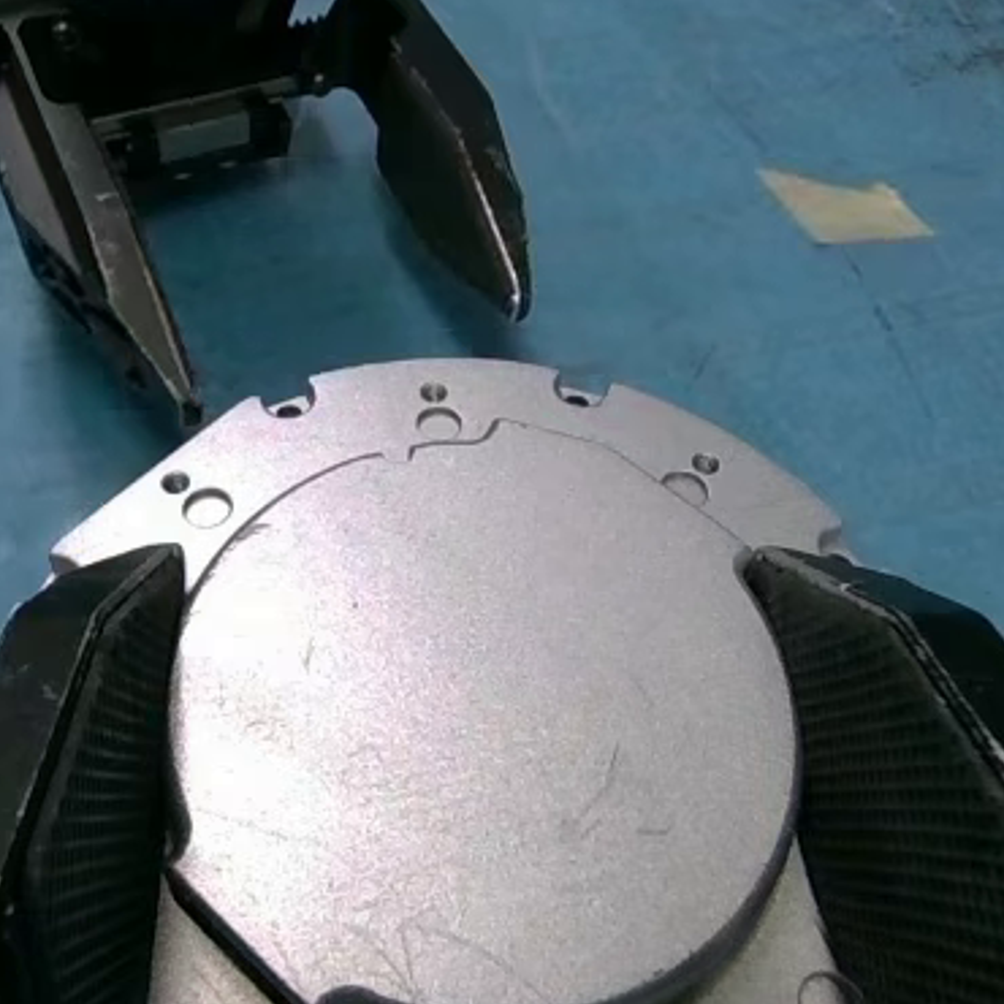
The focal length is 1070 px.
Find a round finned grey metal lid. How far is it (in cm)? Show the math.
Position in the image: (487, 744)
Edges: (179, 672), (792, 752)
Size in the image = sqrt((792 - 179)**2 + (752 - 672)**2) = 618 px
Actual size ~ 5.2 cm
Depth = focal length * actual size / size in the image = 1070 * 5.2 / 618 = 9.0 cm
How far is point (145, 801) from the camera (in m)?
0.082
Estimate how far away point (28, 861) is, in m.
0.062
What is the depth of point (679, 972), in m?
0.076
